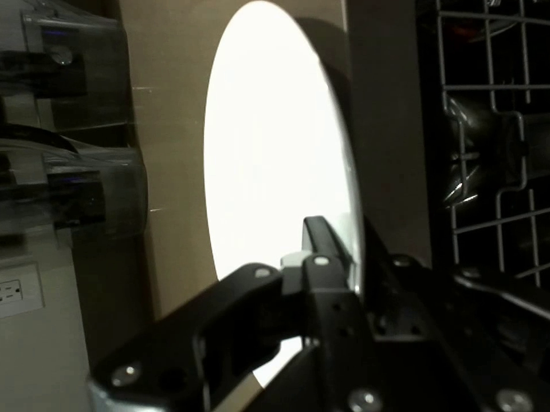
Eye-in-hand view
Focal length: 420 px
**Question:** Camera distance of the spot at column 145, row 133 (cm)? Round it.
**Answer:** 55 centimetres

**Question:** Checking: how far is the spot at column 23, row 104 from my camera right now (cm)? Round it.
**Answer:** 57 centimetres

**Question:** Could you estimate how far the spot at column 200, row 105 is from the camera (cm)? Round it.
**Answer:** 35 centimetres

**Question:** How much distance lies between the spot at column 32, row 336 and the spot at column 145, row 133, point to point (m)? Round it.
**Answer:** 0.41 metres

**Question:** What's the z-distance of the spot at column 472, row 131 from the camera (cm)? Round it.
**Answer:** 36 centimetres

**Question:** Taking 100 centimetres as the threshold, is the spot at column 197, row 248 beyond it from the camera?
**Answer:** no

